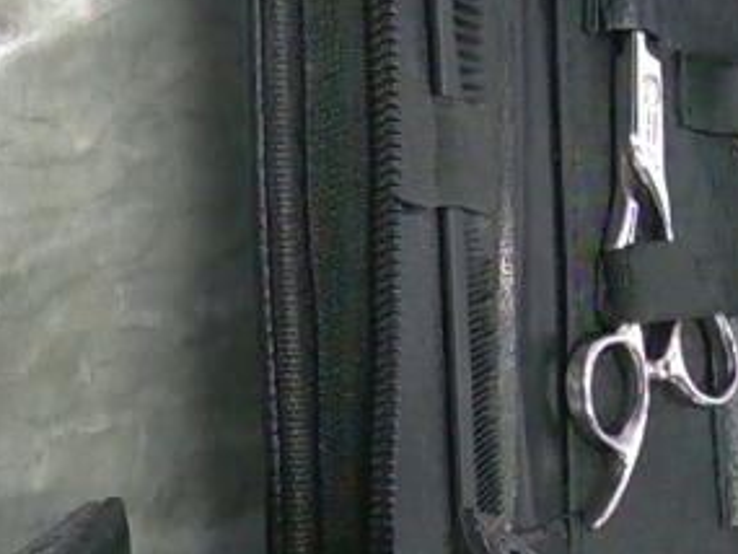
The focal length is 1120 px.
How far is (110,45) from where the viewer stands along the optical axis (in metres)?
0.186

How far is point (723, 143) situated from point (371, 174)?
0.163m

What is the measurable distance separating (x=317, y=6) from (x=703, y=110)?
15.3 cm

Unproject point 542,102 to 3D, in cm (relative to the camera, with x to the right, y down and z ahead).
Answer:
(3.7, -3.7, 24.8)

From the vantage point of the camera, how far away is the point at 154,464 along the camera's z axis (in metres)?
0.186

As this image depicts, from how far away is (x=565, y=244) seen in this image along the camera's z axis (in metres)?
0.247

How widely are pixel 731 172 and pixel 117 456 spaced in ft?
0.581

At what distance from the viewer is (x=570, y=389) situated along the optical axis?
242mm

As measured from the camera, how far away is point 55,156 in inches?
7.02

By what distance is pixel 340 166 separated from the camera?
149mm

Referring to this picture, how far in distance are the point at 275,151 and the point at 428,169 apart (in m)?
0.054

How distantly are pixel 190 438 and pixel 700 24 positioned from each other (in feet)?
0.550

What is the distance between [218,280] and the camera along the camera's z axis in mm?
197

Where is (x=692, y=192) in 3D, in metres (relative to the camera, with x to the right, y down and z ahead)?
(0.077, -0.019, 0.274)

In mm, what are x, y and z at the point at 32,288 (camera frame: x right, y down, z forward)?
(-53, 2, 174)

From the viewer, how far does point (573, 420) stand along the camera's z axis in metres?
0.245

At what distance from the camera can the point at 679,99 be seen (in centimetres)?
27.4
